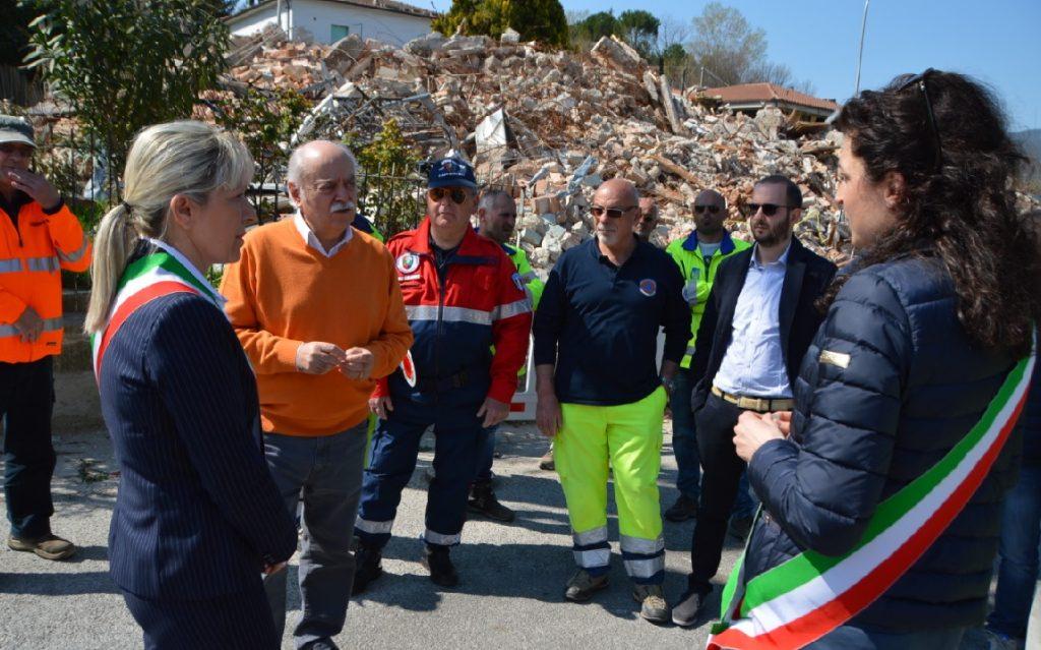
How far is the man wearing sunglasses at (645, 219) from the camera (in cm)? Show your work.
Opposite edges: (649, 197), (645, 240)
Real size ~ 34.3 cm
Apparent size = sqrt((649 - 645)**2 + (240 - 197)**2) = 43 px
Focal length ~ 740 px
Distance = focal length * real size / apparent size = 740 * 34.3 / 43 = 590.3 cm
